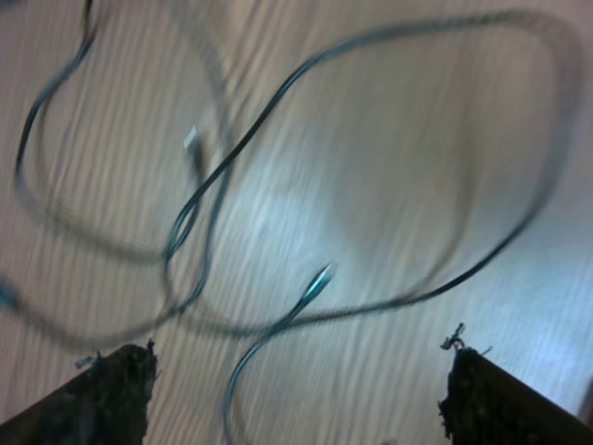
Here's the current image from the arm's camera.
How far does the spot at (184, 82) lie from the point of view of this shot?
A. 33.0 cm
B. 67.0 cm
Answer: A
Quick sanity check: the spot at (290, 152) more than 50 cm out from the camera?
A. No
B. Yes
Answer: A
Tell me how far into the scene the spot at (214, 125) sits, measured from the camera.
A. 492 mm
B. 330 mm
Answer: B
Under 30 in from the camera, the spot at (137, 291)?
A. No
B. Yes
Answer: B
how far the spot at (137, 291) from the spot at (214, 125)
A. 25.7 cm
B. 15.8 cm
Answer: B
